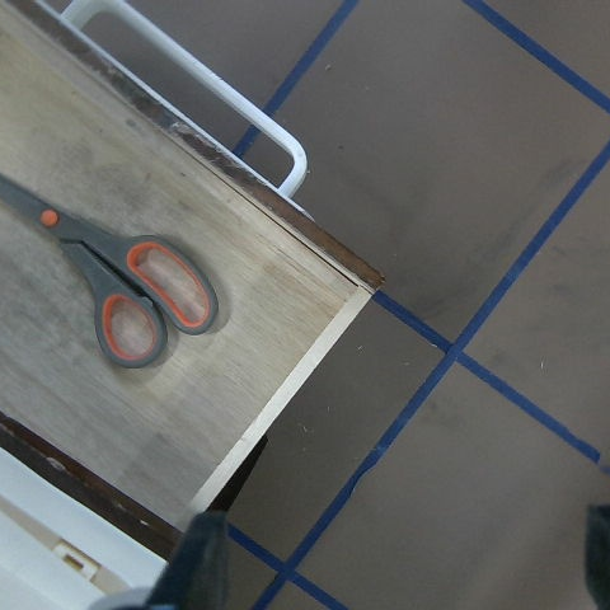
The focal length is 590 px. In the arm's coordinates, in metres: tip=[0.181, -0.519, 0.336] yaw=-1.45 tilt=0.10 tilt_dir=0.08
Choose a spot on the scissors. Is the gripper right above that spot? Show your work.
Scissors: pixel (140, 272)
Where the gripper would land: (375, 375)
Offset right in the picture ≈ -0.148 m
Offset up in the picture ≈ 0.082 m
Picture right, in the arm's axes = (cos(yaw), sin(yaw)) = (cos(-1.45), sin(-1.45)) = (0.121, -0.993)
Picture up, in the arm's axes = (-sin(yaw), cos(yaw)) = (0.993, 0.121)
Move = offset right · picture right + offset up · picture up = -0.148 · (0.121, -0.993) + 0.082 · (0.993, 0.121) = (0.064, 0.157) m
New position = tip + move = (0.181, -0.519) + (0.064, 0.157) = (0.245, -0.362) m
Distance to move = √(0.064² + 0.157²) = 0.170 m
Lined up (within 0.02 m)? 0.170 ≥ 0.02, so no
